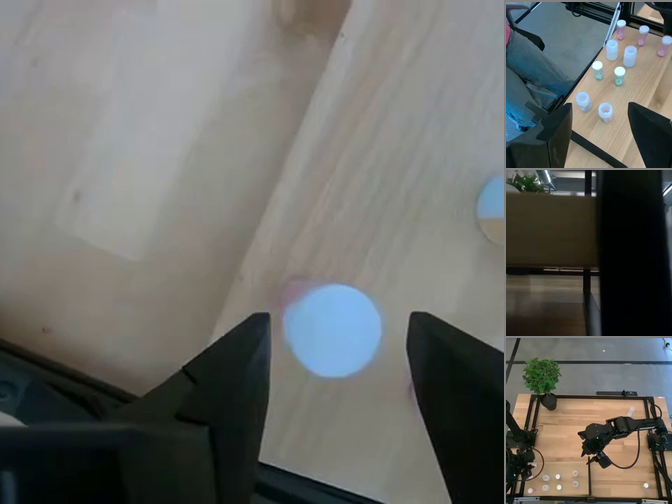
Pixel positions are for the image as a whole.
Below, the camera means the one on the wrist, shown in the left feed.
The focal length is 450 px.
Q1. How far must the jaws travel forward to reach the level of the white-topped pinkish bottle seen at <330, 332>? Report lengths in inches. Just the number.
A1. 0.6

